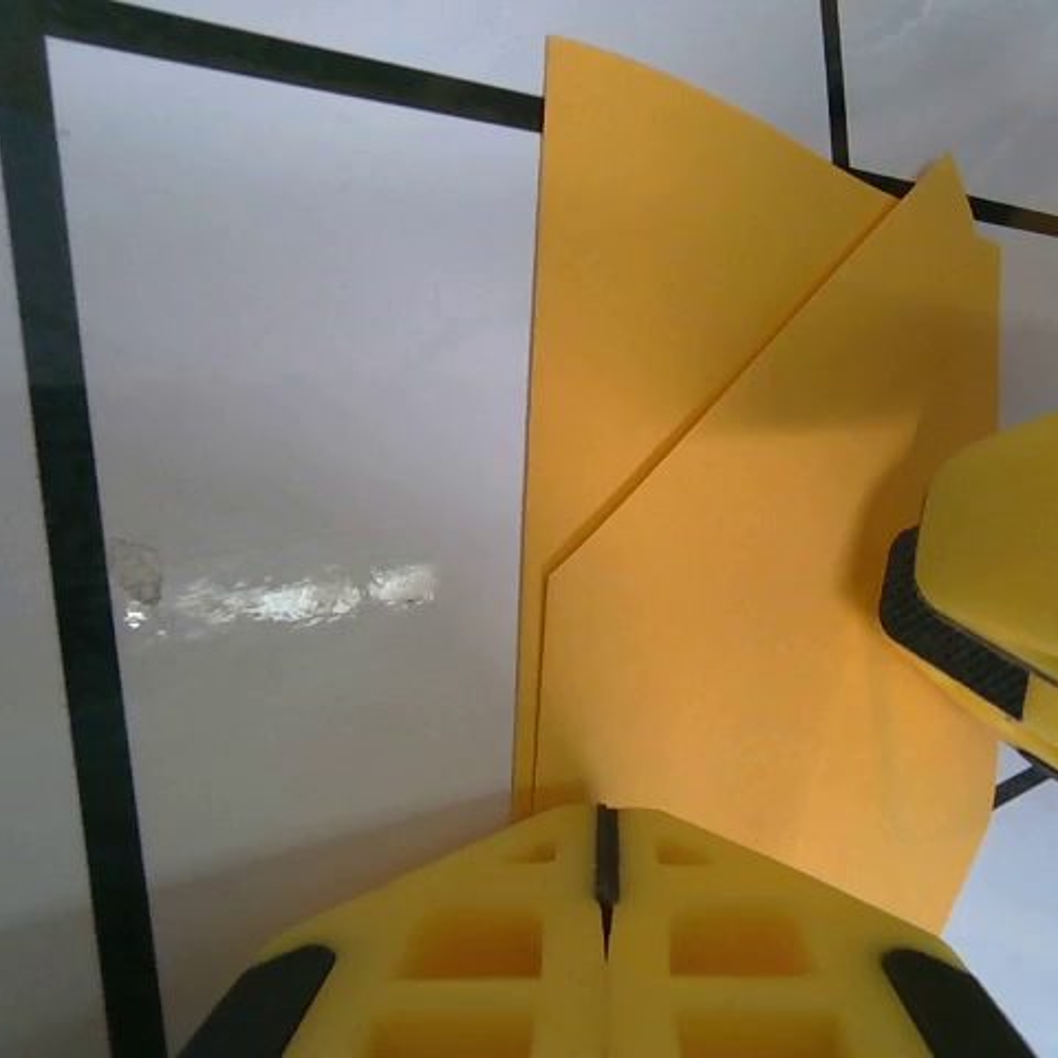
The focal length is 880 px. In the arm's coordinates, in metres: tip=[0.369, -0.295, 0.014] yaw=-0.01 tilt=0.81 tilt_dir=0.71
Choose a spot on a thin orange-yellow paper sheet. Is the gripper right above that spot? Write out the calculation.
Thin orange-yellow paper sheet: pixel (728, 468)
Where the gripper would land: (584, 841)
Offset right in the picture ≈ 0.021 m
Offset up in the picture ≈ 0.043 m
Picture right, in the arm's axes = (cos(yaw), sin(yaw)) = (cos(-0.01), sin(-0.01)) = (1.000, -0.010)
Picture up, in the arm's axes = (-sin(yaw), cos(yaw)) = (0.010, 1.000)
Move = offset right × picture right + offset up × picture up = 0.021 × (1.000, -0.010) + 0.043 × (0.010, 1.000) = (0.021, 0.043) m
Goal = tip + move = (0.369, -0.295) + (0.021, 0.043) = (0.390, -0.252) m
Length of the move = √(0.021² + 0.043²) = 0.048 m
Lined up (within 0.02 m)? 0.048 ≥ 0.02, so no
